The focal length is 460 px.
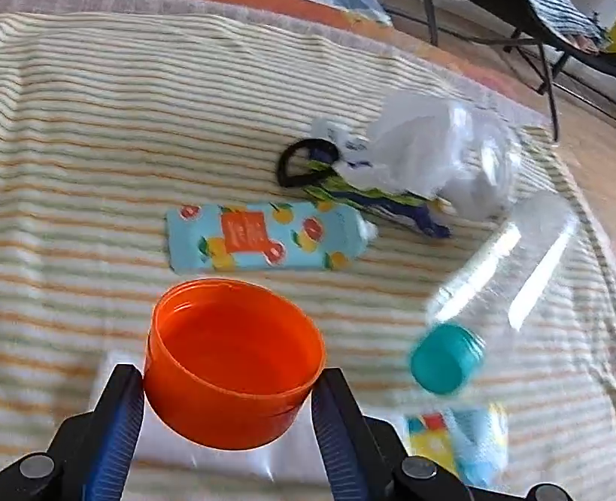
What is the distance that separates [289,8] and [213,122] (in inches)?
10.11

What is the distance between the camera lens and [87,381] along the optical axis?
162mm

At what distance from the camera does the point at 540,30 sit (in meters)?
0.89

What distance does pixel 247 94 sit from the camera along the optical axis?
11.91 inches

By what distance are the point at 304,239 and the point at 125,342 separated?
0.10 metres

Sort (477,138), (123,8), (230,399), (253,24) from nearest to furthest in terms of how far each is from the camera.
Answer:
(230,399)
(477,138)
(123,8)
(253,24)

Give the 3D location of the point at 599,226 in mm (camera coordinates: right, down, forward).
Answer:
(331, -29, 446)

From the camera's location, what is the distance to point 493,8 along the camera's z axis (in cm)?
92.4

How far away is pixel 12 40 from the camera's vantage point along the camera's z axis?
25.6cm

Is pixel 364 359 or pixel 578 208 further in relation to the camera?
pixel 578 208

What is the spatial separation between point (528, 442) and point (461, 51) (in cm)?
156.6

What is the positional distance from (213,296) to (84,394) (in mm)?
80

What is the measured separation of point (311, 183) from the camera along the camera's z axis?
253mm

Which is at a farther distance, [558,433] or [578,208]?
[578,208]

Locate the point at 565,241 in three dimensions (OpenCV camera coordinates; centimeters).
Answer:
(18.3, -0.7, 29.0)

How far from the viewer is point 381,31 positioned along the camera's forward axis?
1.698 ft

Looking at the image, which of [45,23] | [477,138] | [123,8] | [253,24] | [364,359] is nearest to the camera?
[364,359]

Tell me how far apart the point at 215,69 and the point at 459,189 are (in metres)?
0.18

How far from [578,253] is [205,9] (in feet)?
1.27

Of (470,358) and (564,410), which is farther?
(564,410)

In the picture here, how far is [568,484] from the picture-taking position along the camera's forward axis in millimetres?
228

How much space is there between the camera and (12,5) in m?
0.28

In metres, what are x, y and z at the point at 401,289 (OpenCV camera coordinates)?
(0.052, 0.021, 0.254)
